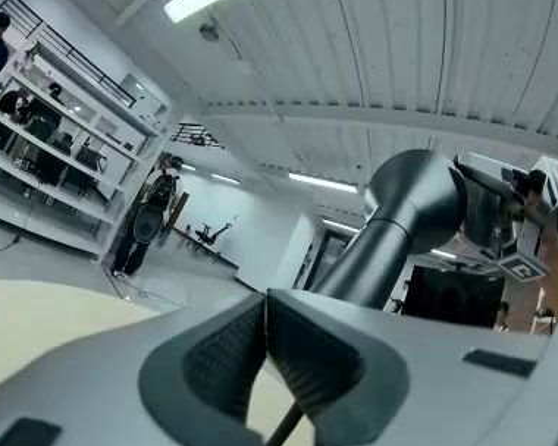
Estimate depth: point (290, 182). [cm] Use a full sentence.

Point (290, 182) lies at roughly 483.7 cm from the camera.

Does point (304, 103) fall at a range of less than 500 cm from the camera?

Yes.

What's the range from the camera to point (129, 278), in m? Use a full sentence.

In this image, the depth of point (129, 278) is roughly 2.601 m.

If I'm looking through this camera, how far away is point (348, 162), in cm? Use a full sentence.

Measured from the camera, point (348, 162) is 345.0 cm away.

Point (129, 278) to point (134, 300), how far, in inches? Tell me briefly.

Straight-line distance, point (129, 278) to point (134, 300): 23.2 in.

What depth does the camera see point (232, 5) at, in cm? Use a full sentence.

Point (232, 5) is at a depth of 138.9 cm.

